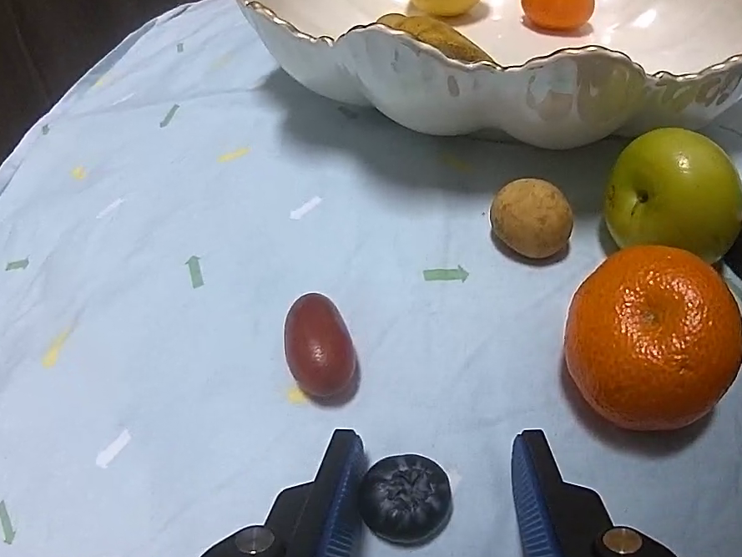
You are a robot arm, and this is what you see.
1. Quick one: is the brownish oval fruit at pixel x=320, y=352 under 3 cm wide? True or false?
True.
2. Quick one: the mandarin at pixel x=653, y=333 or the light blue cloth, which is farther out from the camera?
light blue cloth
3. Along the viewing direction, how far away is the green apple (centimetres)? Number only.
13.6
